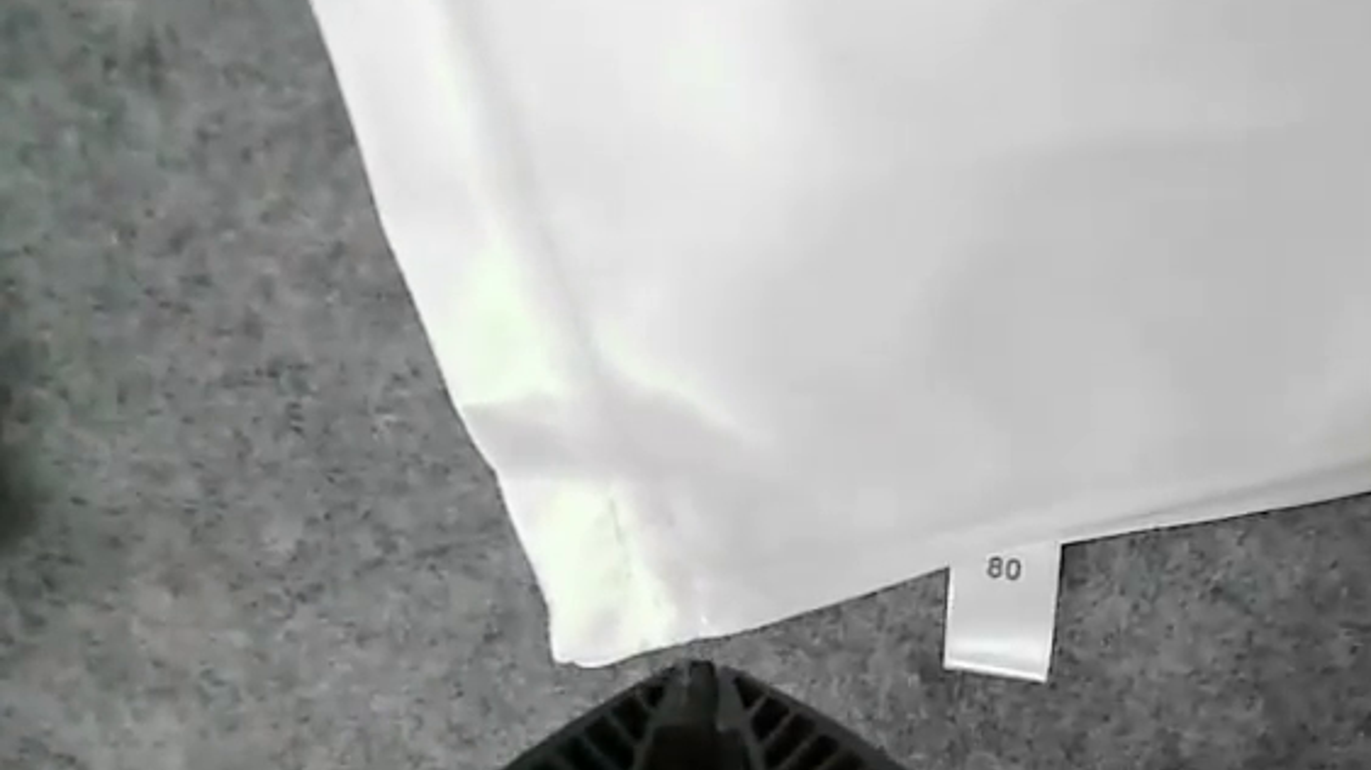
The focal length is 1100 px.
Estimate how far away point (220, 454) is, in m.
0.153
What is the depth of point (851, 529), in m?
0.154
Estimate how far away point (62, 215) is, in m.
0.144
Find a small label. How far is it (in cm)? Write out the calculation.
Location: (1006, 607)
Endpoints: (945, 604), (1055, 612)
Apparent size = √((1055 − 945)² + (612 − 604)²) = 110 px
Actual size ≈ 1.5 cm
Depth = focal length × actual size / apparent size = 1100 × 1.5 / 110 = 15.0 cm
